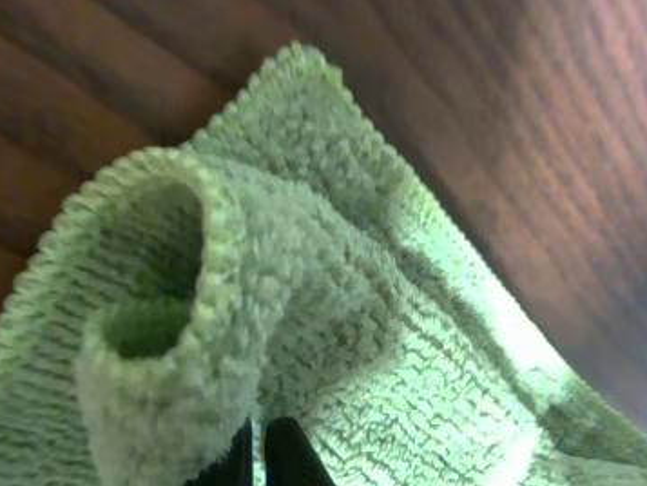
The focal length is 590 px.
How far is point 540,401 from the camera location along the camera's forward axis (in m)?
0.16

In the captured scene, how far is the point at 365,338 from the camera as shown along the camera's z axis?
0.10 m

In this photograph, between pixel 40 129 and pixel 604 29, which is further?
pixel 604 29

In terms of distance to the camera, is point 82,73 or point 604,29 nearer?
point 82,73

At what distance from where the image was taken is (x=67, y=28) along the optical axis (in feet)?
0.20

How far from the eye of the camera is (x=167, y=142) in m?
0.07

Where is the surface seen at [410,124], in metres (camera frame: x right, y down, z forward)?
(0.014, -0.019, 0.099)

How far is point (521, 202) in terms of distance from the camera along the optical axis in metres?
0.13

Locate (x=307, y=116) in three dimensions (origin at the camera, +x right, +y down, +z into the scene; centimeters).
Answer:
(-0.2, -1.7, 8.2)

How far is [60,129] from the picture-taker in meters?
0.07

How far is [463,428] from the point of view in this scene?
0.14 meters

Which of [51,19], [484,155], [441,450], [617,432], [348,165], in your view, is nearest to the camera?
[51,19]

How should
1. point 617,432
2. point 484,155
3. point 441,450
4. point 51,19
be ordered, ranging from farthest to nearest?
point 617,432 → point 441,450 → point 484,155 → point 51,19

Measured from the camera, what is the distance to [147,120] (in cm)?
7.1

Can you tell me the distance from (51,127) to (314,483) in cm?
5.1

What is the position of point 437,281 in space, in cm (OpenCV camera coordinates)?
(2.1, 0.7, 11.4)

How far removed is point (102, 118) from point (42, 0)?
14 mm

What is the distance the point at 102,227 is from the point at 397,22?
0.172 ft

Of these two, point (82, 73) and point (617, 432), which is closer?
point (82, 73)

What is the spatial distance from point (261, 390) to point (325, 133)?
41 millimetres

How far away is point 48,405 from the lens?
74 mm

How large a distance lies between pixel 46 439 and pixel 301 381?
4.1cm
